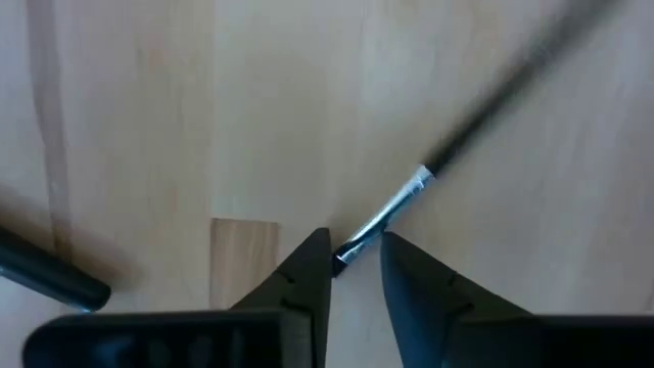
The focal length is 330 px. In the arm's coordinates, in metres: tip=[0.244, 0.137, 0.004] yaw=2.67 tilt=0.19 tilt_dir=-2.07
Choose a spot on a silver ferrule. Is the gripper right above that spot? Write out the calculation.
Silver ferrule: pixel (371, 230)
Where the gripper would land: (360, 244)
Gap right in the image ~ 0.003 m
Gap up in the image ~ 0.005 m
Image right, in the arm's axes = (cos(yaw), sin(yaw)) = (cos(2.67), sin(2.67)) = (-0.891, 0.454)
Image up, in the arm's axes = (-sin(yaw), cos(yaw)) = (-0.454, -0.891)
Move = gap right * image right + gap up * image up = 0.003 * (-0.891, 0.454) + 0.005 * (-0.454, -0.891) = (-0.005, -0.003) m
Target = tip + move = (0.244, 0.137) + (-0.005, -0.003) = (0.239, 0.134) m
Length of the move = sqrt((-0.005)**2 + (-0.003)**2) = 0.006 m
Lined up (within 0.02 m)? 0.006 < 0.02, so yes
